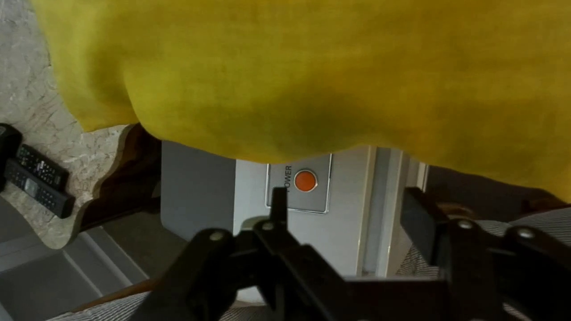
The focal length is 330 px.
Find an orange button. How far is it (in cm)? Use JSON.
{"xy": [305, 180], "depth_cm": 24.4}
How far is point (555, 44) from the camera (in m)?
0.11
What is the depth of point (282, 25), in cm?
11.6
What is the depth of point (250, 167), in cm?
24.9
